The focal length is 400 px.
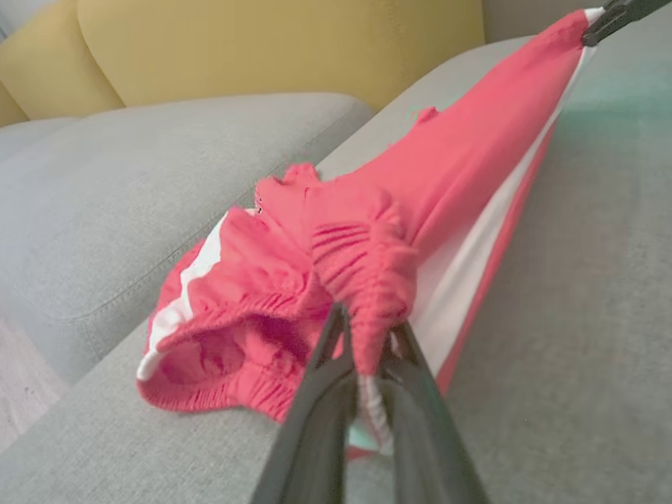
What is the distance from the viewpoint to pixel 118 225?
494mm

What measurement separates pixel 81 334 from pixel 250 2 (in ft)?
2.094

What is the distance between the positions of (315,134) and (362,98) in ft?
0.580

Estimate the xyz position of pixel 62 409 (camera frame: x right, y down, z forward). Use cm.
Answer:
(-17.2, 9.9, 25.4)

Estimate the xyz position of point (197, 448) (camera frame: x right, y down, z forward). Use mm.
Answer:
(-63, 90, 180)

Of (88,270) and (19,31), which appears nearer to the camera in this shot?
(88,270)

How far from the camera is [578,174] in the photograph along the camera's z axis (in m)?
0.236

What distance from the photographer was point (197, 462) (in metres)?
0.174

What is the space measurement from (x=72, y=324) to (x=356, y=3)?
0.582 metres

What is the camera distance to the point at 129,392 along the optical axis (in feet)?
0.772

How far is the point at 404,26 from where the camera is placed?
630 millimetres

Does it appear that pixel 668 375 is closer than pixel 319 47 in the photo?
Yes

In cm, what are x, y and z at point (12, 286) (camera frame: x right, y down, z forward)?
(-41.7, 4.5, 53.3)

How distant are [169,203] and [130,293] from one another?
0.416 ft

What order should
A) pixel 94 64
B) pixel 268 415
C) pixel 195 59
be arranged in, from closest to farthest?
pixel 268 415 < pixel 195 59 < pixel 94 64

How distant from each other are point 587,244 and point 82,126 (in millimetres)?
1250

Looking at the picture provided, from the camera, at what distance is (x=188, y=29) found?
91.5cm

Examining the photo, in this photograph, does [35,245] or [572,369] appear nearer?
[572,369]

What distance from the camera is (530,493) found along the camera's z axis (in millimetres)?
121

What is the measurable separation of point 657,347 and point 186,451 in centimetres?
20.5

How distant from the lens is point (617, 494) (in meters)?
0.114

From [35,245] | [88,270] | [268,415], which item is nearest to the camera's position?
[268,415]

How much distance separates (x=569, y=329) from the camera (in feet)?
0.527
